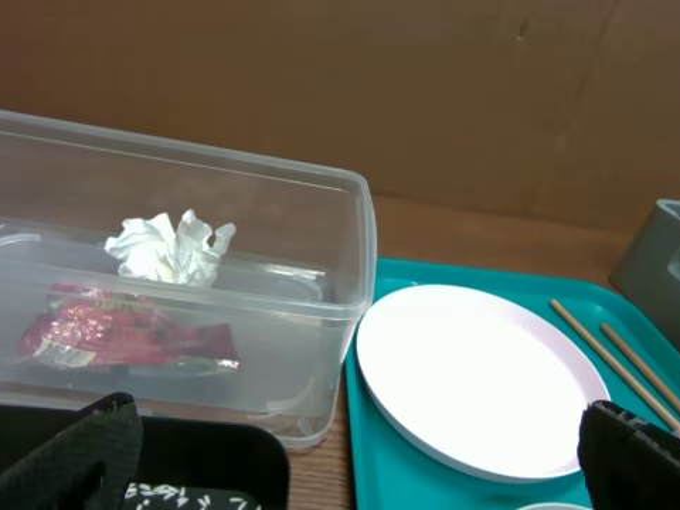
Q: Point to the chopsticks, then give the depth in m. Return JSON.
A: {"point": [614, 361], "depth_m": 0.377}
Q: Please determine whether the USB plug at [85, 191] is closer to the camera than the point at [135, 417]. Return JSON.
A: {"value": null}
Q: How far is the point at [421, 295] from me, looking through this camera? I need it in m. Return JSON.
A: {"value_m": 0.391}
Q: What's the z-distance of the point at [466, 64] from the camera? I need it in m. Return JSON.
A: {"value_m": 0.539}
